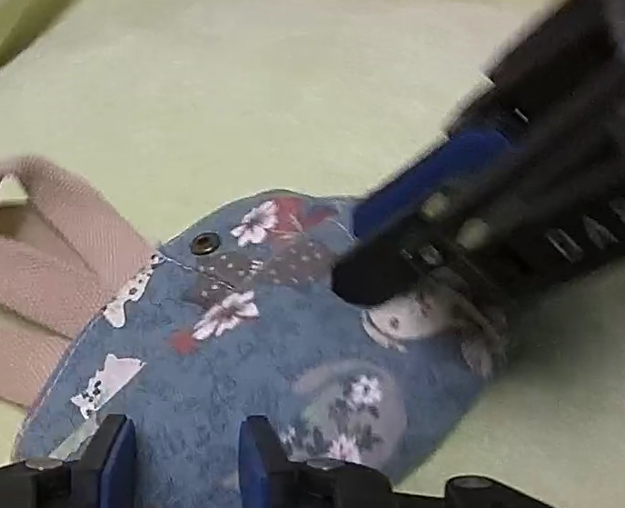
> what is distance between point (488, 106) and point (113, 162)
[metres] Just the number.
0.245
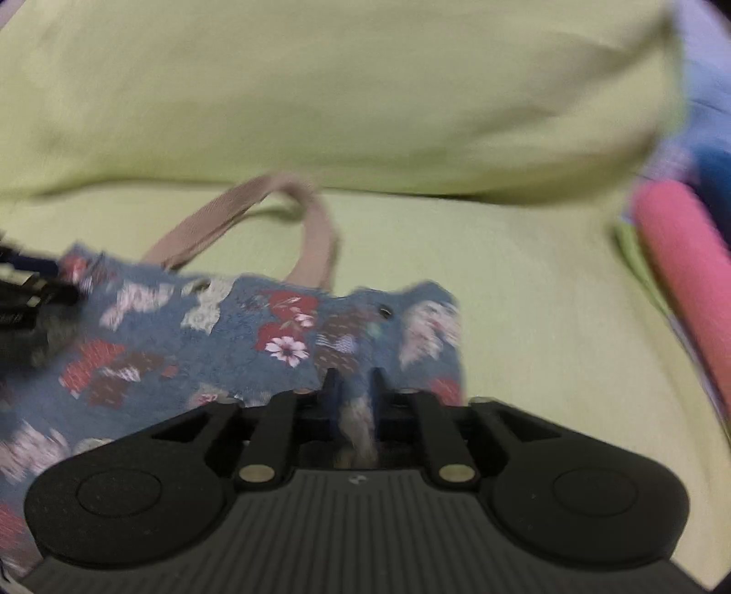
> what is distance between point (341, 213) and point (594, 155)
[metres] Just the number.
0.323
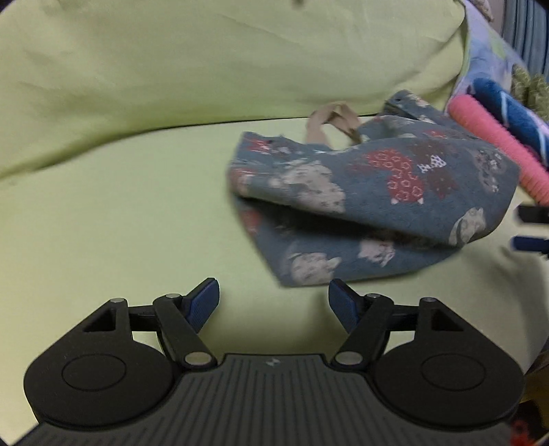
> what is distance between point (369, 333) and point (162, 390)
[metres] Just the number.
0.061
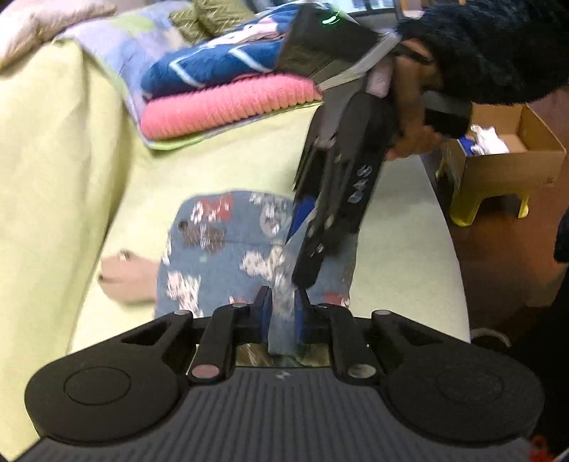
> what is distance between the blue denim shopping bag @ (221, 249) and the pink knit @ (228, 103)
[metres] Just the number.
0.368
